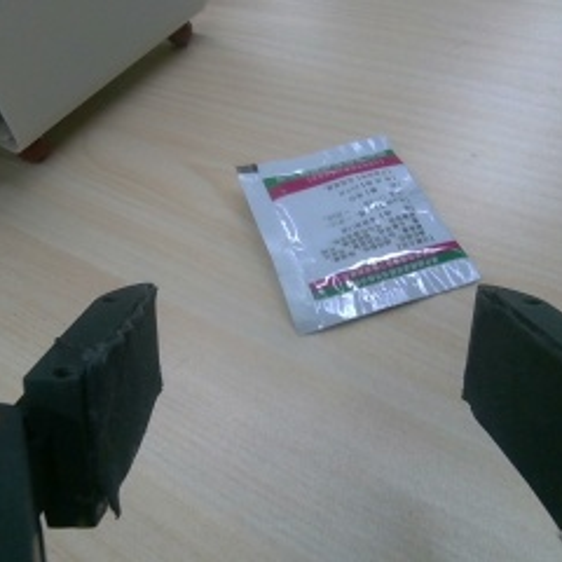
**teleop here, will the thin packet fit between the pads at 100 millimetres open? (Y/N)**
Y

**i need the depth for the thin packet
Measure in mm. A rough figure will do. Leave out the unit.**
188

